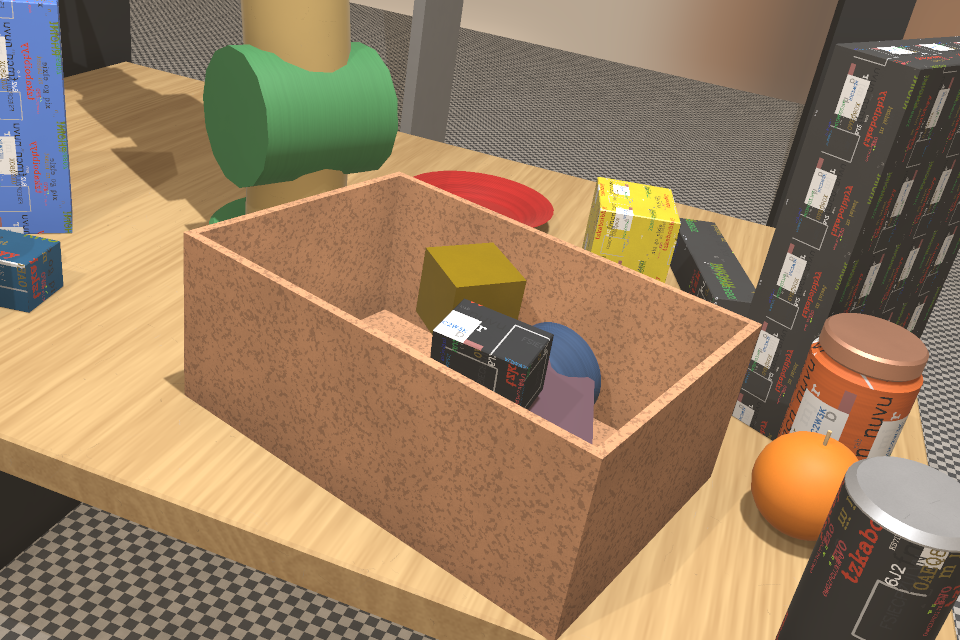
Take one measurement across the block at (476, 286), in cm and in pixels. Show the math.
Real size: about 7.3 cm
Edges: (419, 291), (525, 283)
Size in the image = sqrt((525 - 419)^2 + (291 - 283)^2) = 106 px
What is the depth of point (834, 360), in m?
0.589
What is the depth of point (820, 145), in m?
0.599
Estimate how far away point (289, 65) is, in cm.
70.2
